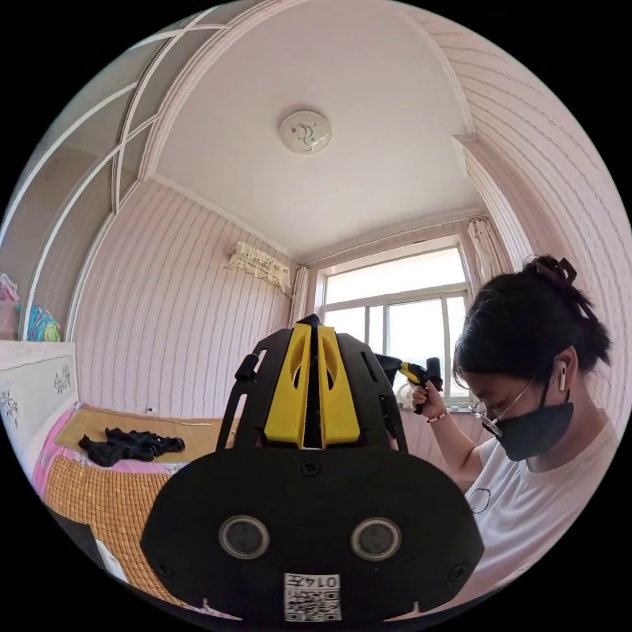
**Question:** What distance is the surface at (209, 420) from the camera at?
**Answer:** around 1.55 m

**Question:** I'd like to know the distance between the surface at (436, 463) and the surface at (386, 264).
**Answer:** around 2.53 m

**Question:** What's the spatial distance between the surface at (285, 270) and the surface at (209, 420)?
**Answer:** around 2.23 m

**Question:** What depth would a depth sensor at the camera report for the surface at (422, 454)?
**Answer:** around 1.34 m

